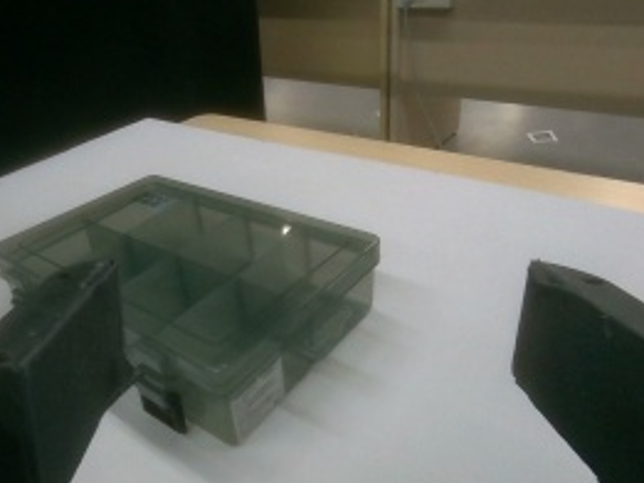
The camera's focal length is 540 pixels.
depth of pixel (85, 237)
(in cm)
roughly 35.3 cm
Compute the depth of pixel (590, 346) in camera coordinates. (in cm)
roughly 8.4 cm
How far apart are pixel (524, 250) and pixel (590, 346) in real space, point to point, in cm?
roughly 30.0 cm
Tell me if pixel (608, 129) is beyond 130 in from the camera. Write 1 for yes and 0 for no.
0
